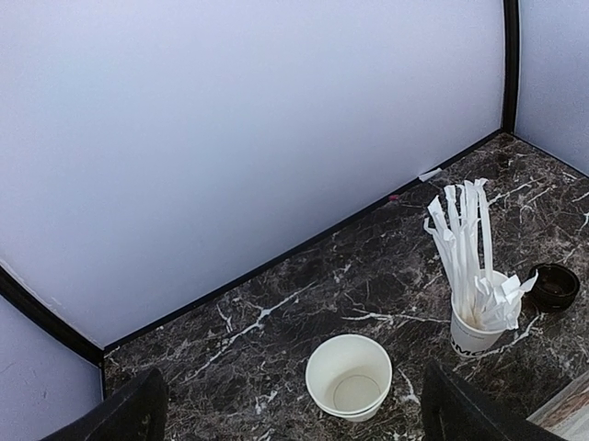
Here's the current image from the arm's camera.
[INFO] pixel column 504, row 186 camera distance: 0.557 meters
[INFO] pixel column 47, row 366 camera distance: 0.414 meters
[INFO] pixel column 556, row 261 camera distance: 0.400 meters
